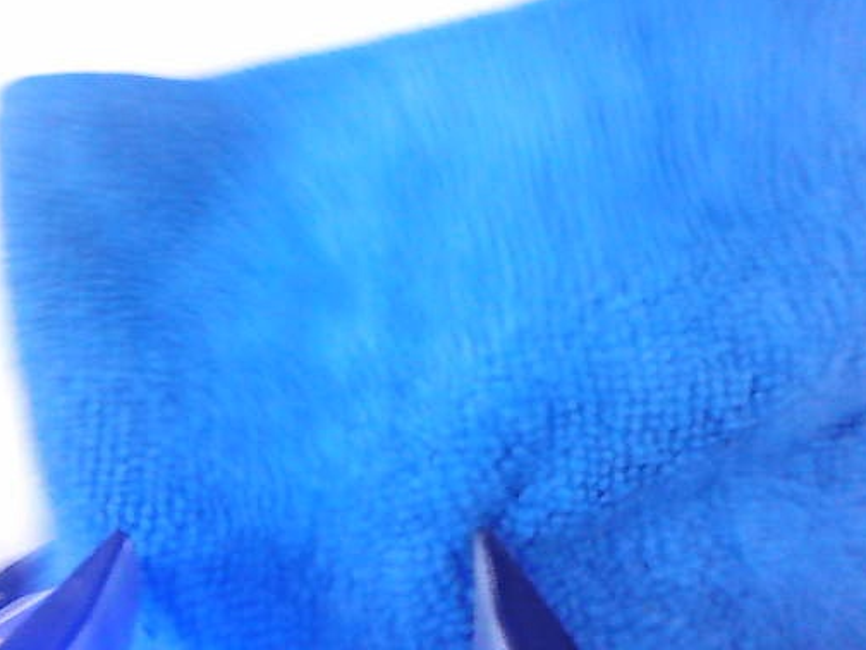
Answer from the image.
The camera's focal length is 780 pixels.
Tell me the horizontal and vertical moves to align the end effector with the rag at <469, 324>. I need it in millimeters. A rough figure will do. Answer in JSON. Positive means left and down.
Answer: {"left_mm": -23, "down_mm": -7}
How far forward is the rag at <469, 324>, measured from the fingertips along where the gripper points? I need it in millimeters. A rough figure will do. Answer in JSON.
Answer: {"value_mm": 34}
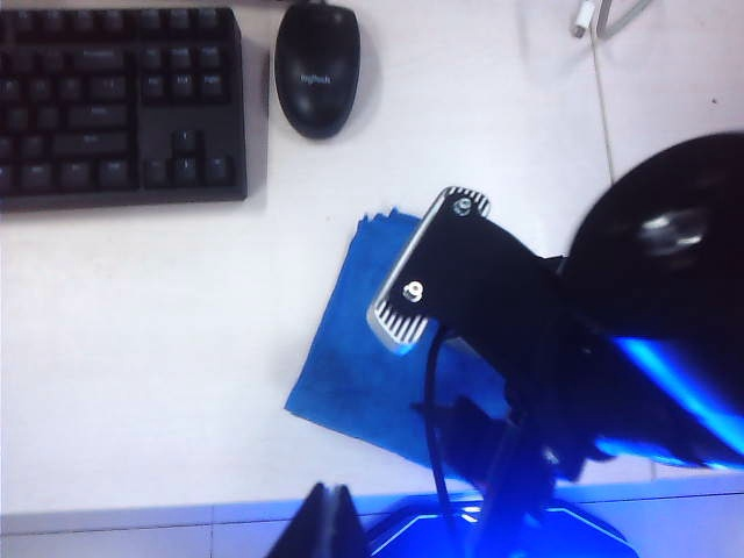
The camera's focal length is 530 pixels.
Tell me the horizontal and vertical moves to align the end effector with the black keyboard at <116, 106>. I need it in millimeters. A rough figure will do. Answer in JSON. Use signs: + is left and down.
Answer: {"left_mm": 171, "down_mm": -9}
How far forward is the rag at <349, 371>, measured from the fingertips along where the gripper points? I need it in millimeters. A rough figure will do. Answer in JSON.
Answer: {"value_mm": 219}
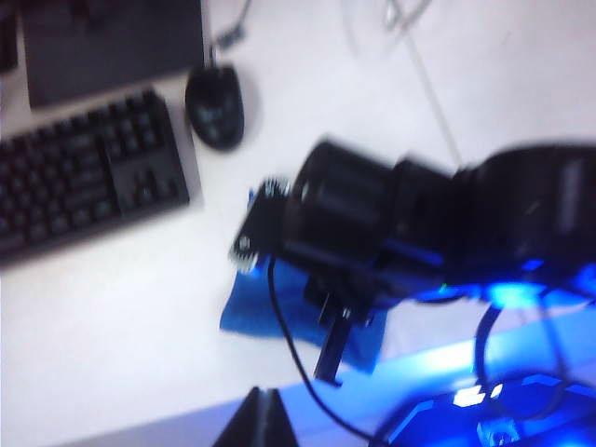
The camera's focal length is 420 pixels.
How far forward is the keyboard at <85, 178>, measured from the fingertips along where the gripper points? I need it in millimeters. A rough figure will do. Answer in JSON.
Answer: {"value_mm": 345}
